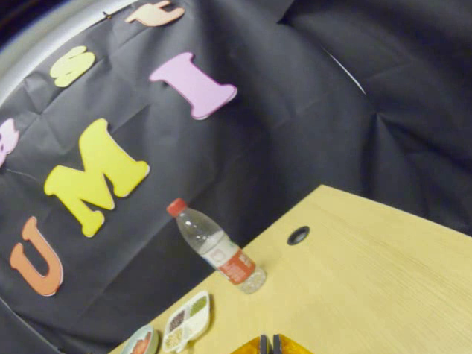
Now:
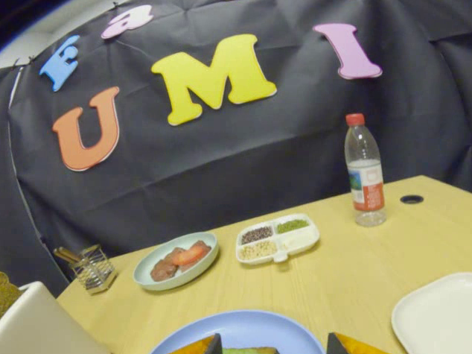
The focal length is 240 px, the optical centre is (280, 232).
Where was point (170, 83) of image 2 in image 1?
[66, 201]
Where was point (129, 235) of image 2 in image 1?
[117, 330]
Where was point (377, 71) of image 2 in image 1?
[231, 92]
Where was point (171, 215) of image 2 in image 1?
[132, 306]
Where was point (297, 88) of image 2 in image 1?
[164, 154]
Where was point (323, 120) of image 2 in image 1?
[202, 176]
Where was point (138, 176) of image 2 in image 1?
[92, 284]
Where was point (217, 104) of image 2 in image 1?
[110, 204]
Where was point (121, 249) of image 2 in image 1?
[115, 341]
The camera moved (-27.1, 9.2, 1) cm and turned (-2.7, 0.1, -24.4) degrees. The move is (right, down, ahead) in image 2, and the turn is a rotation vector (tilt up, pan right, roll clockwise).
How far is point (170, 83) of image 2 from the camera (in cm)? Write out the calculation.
In image 1: (66, 201)
Lens distortion: too large to triangulate
Estimated depth ≈ 56.6 cm
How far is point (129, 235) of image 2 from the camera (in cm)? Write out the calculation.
In image 1: (117, 330)
Lens distortion: too large to triangulate
Estimated depth ≈ 72.3 cm
